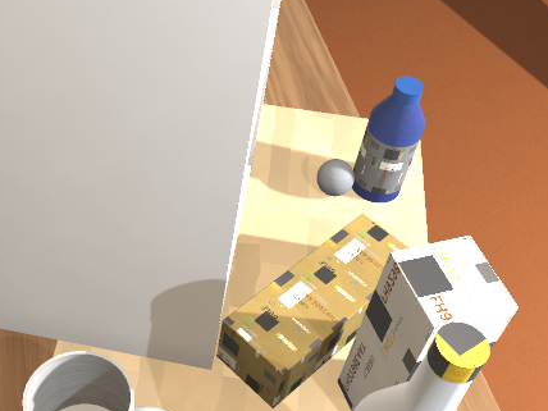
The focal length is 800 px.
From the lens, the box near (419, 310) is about 60cm away.
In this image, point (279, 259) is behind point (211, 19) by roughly 39cm.
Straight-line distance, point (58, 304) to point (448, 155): 144cm.
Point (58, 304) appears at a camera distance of 71cm.
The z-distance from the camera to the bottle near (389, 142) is 88cm.
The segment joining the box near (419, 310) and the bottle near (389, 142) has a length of 31cm.
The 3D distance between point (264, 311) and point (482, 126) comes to 148cm.
